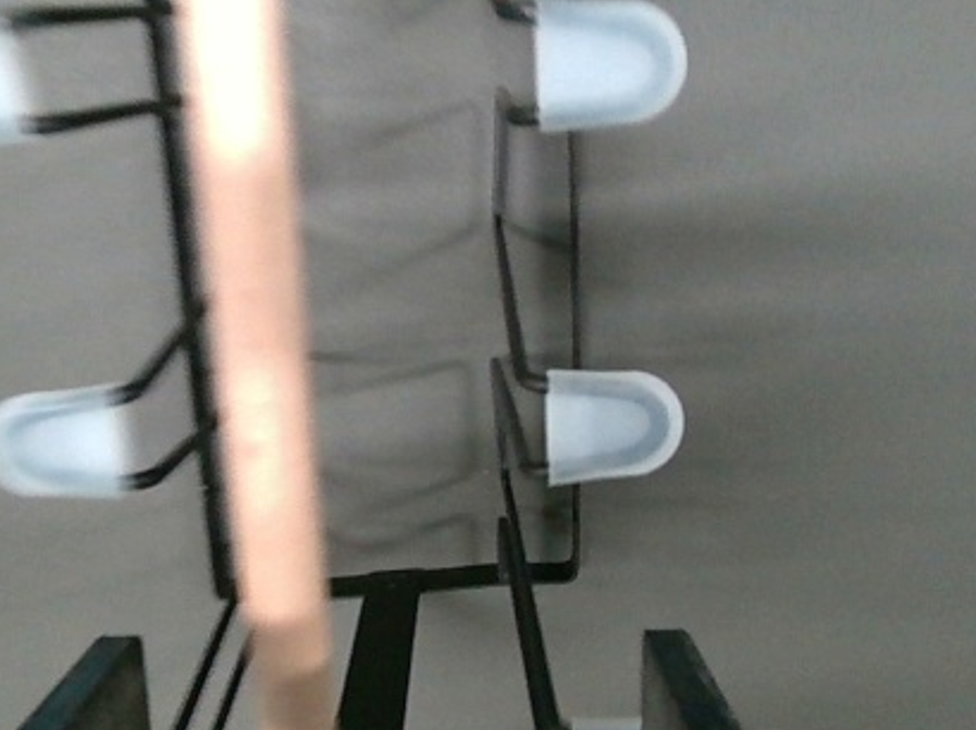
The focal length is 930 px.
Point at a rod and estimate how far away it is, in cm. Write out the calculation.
Position in the image: (251, 344)
Opposite edges: (211, 343), (306, 336)
Apparent size = √((306 − 211)² + (343 − 336)²) = 95 px
Actual size ≈ 1.3 cm
Depth = focal length × actual size ÷ apparent size = 930 × 1.3 ÷ 95 = 12.7 cm
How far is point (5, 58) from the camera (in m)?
0.142
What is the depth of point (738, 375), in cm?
32.3
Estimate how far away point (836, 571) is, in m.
0.342
